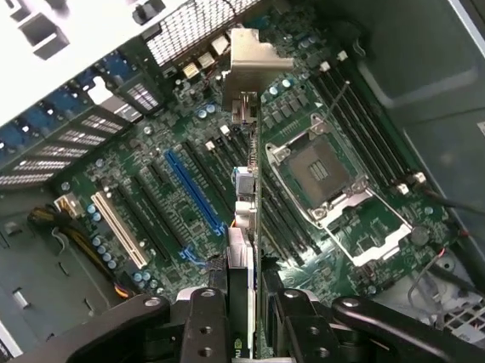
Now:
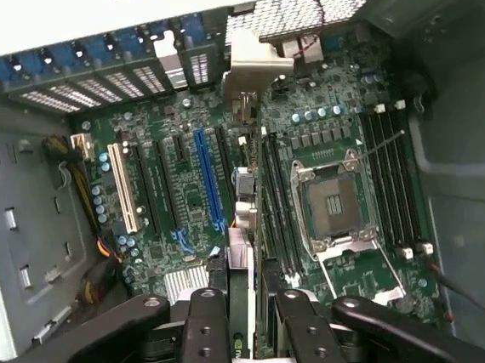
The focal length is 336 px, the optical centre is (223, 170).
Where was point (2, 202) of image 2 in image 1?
[8, 287]
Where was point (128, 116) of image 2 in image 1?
[99, 162]
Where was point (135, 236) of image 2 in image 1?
[149, 269]
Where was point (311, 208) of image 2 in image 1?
[299, 182]
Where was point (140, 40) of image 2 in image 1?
[74, 95]
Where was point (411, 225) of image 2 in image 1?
[397, 161]
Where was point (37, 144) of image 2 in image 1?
[23, 221]
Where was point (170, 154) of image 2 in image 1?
[151, 182]
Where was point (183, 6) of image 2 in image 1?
[94, 53]
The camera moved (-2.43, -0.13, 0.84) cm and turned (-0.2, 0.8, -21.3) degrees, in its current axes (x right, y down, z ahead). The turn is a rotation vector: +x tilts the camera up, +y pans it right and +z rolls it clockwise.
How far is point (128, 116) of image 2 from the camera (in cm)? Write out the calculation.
In image 1: (99, 162)
Lens distortion: small
With the camera's turn undone = (99, 162) rotated by (0.2, -0.8, 21.3) degrees = (105, 115)
Disparity in x = 105 − 128 = -23 px
Pixels from centre = 105 − 223 = -118 px
Depth = (focal length × move right − pixels from centre × move ahead) ÷ disparity = (336 × (-2.43) − (-118) × 0.84) ÷ (-23) = (-816.48 − (-99.12)) ÷ (-23) = -717.36 ÷ (-23) = 31.2 cm
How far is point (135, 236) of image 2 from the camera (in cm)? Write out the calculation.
In image 1: (149, 269)
Lens distortion: small
With the camera's turn undone = (149, 269) rotated by (0.2, -0.8, 21.3) degrees = (113, 234)
Disparity in x = 113 − 135 = -22 px
Pixels from centre = 113 − 223 = -110 px
Depth = (focal length × move right − pixels from centre × move ahead) ÷ disparity = (336 × (-2.43) − (-110) × 0.84) ÷ (-22) = (-816.48 − (-92.4)) ÷ (-22) = -724.08 ÷ (-22) = 32.9 cm
